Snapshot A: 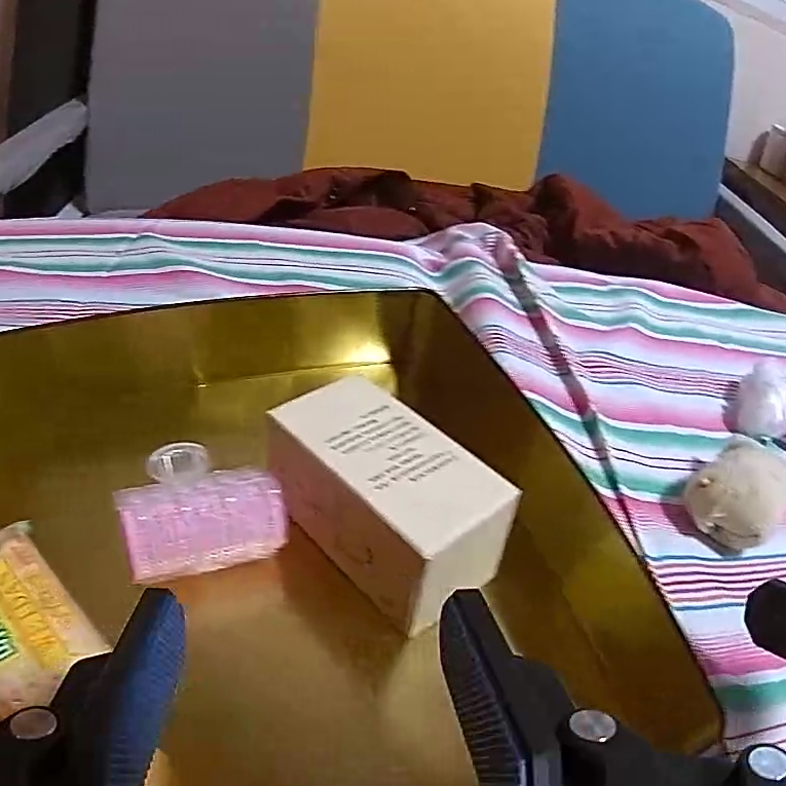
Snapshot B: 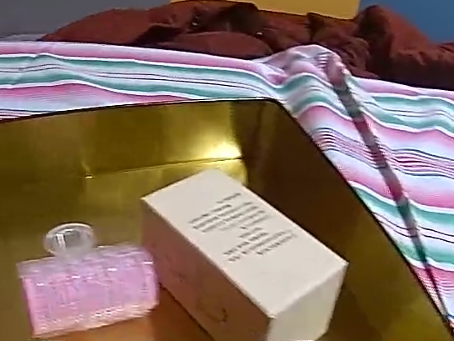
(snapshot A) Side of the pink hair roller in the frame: left.
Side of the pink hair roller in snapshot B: left.
